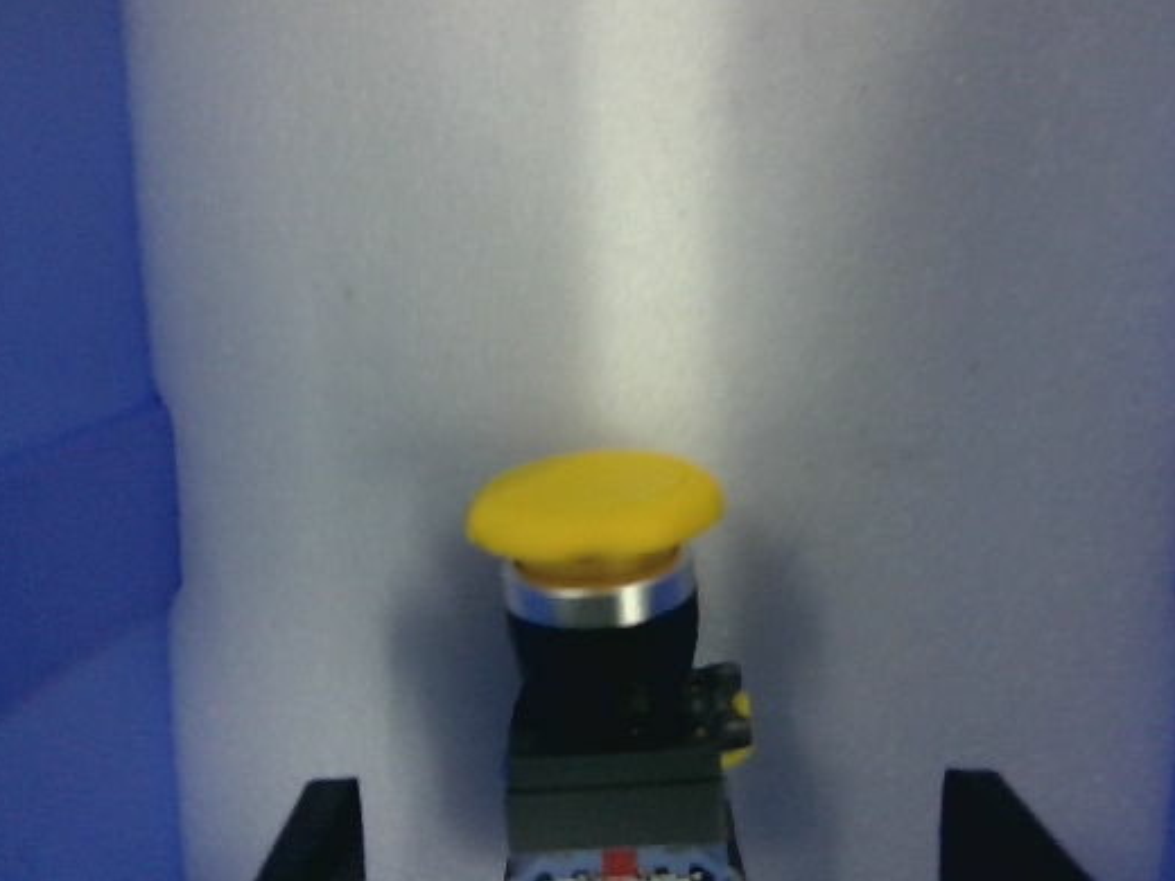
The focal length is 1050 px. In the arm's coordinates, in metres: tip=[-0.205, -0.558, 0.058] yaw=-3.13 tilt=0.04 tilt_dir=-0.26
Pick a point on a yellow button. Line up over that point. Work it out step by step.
Yellow button: pixel (588, 518)
Spot straight below the gripper: (646, 807)
Error right in the picture ~ -0.007 m
Error up in the picture ~ 0.046 m
Picture right, in the arm's axes = (cos(yaw), sin(yaw)) = (cos(-3.13), sin(-3.13)) = (-1.000, -0.012)
Picture up, in the arm's axes = (-sin(yaw), cos(yaw)) = (0.012, -1.000)
Move = error right * picture right + error up * picture up = -0.007 * (-1.000, -0.012) + 0.046 * (0.012, -1.000) = (0.008, -0.046) m
Target = tip + move = (-0.205, -0.558) + (0.008, -0.046) = (-0.197, -0.604) m
Length of the move = sqrt(0.008**2 + (-0.046)**2) = 0.047 m
Already lined up (within 0.02 m)? 0.047 >= 0.02, so no
